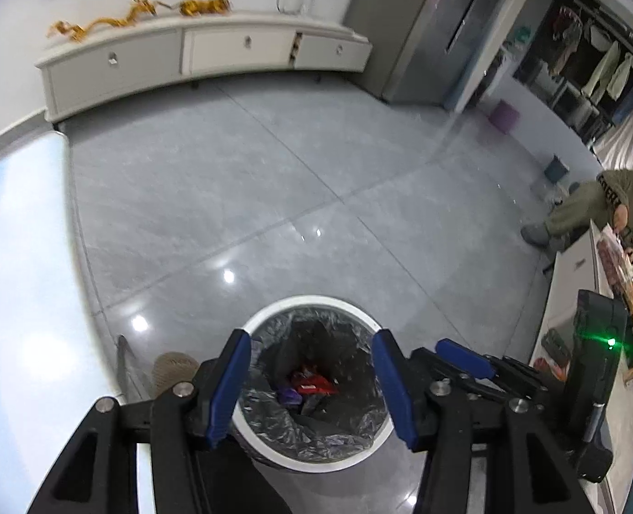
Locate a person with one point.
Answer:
[627, 214]

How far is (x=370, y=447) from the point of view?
0.295 m

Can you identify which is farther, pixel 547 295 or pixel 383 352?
pixel 547 295

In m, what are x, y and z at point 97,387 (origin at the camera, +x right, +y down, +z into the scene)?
(-0.120, 0.072, 0.107)

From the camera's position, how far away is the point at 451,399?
0.226ft

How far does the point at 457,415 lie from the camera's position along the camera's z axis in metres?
0.062

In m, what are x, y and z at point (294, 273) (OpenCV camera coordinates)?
(-0.058, 0.042, 0.724)

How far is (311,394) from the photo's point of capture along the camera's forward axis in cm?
42.6

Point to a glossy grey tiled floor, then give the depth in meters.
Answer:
(234, 191), 0.825 meters

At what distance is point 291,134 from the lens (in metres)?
1.097

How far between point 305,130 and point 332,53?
2.137 feet

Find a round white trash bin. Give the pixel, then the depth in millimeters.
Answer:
(316,458), 272 millimeters

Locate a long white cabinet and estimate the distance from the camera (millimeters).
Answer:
[206, 54], 948 millimeters

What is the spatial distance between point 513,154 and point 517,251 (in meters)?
1.808

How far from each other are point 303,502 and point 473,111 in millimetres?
3667

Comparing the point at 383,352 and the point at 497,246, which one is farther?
the point at 497,246

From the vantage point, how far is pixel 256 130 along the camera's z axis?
104.8 cm

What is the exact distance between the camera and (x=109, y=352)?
1.540 feet

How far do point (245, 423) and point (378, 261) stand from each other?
635mm

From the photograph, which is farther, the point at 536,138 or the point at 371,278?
the point at 536,138

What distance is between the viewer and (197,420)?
0.066 m
